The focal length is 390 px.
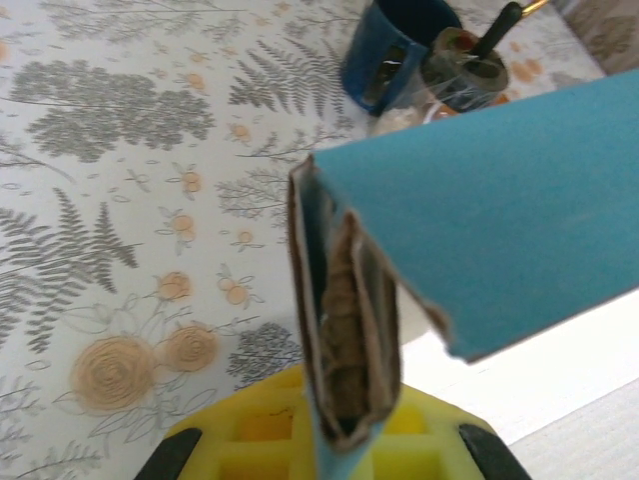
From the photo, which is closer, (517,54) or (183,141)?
(183,141)

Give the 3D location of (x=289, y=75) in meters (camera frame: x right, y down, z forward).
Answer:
(-0.031, -0.153, 0.359)

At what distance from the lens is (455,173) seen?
0.063 m

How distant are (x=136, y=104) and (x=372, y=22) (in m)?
0.196

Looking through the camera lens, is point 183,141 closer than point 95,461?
No

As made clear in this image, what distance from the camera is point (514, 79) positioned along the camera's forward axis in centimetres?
50.9

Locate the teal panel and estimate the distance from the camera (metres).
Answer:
[519,200], 0.059 metres

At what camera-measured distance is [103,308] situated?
222mm

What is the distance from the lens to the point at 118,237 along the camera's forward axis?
0.242 metres

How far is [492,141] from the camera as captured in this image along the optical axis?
6.7 centimetres

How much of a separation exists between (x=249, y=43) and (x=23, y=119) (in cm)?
19.6

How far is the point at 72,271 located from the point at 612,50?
83.9cm

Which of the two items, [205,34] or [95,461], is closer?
[95,461]

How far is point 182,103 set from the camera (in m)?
0.303

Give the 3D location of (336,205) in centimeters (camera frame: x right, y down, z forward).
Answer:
(0.2, -0.5, 6.1)

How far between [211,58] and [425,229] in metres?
0.337

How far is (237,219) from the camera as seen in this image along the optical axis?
27.7 cm

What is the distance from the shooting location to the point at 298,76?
363mm
